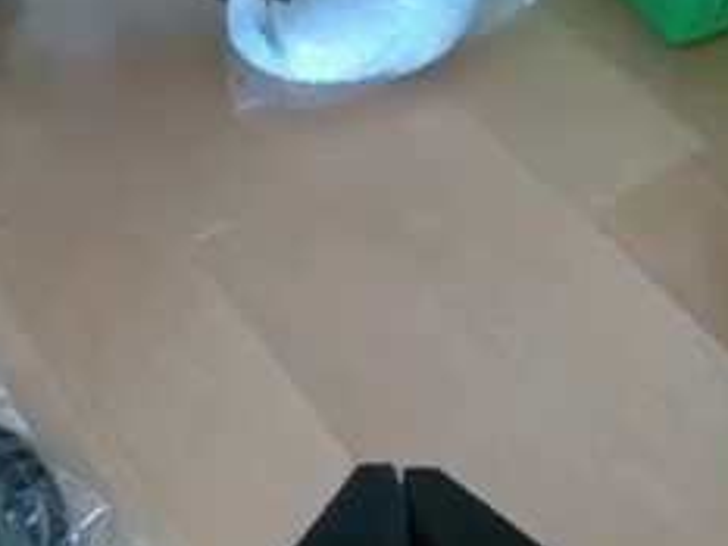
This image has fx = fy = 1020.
the point at column 95, row 101 distance from viewpoint (centimetres) ... 31
range the point at column 376, row 273 to the point at column 214, row 375 (centimetres) ... 5
depth of the point at column 429, row 351 (centimetres) ... 26
distance from camera to the point at column 704, row 182 (centimetres) ... 29
the point at column 329, row 110 to the point at column 429, row 351 dist (centimetres) ... 9
range to the point at column 567, row 73 (centimetres) ... 31
the point at column 95, row 101 ↔ the point at column 704, row 182 distance (centimetres) ... 18
the point at column 214, row 375 depth estimate (centimetres) ... 25
